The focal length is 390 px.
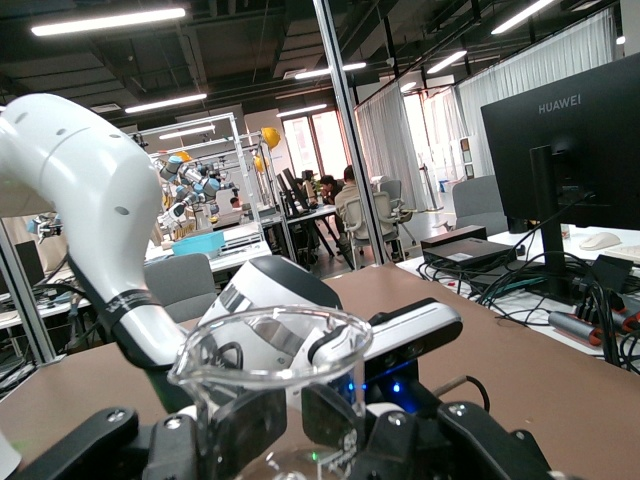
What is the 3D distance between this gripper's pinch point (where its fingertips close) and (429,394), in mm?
153

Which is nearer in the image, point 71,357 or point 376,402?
point 376,402

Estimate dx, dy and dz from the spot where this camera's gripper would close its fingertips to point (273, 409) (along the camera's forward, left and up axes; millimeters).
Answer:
(-66, 2, 17)

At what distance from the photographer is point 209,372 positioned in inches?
3.90

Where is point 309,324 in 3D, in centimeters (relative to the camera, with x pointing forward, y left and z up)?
(14.1, 0.5, -3.0)

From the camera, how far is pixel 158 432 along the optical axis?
104 millimetres

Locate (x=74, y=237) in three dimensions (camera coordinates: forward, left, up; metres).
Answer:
(0.375, 0.242, 0.004)

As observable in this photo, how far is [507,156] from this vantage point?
1000 millimetres

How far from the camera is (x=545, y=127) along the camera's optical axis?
0.85m

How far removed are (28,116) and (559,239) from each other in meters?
0.93

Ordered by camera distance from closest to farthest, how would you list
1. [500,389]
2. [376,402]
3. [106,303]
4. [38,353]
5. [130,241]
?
[376,402]
[106,303]
[130,241]
[500,389]
[38,353]

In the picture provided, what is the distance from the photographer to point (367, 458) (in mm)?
93

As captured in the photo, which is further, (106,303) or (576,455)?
(576,455)

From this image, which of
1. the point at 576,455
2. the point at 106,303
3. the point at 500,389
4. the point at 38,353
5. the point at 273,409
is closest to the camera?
the point at 273,409

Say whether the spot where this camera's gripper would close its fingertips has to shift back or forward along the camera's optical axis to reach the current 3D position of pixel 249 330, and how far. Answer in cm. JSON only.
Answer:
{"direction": "back", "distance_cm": 2.4}

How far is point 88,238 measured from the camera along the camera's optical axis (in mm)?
371

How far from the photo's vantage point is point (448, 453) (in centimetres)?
9.7

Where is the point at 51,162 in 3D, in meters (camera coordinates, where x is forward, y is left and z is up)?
(0.382, 0.270, 0.079)

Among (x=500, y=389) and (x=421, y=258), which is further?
(x=421, y=258)

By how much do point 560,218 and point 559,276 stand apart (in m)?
0.13

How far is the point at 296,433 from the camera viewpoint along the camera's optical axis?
9.9 cm

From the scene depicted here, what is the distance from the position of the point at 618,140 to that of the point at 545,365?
440mm

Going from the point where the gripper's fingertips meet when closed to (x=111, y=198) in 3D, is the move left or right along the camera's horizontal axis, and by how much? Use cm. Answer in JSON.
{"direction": "left", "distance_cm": 19.6}

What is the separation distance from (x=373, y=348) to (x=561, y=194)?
2.657 ft

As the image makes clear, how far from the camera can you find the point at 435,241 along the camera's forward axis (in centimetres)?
136.3

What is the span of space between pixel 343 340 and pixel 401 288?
3.327ft

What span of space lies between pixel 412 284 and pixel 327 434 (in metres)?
1.07
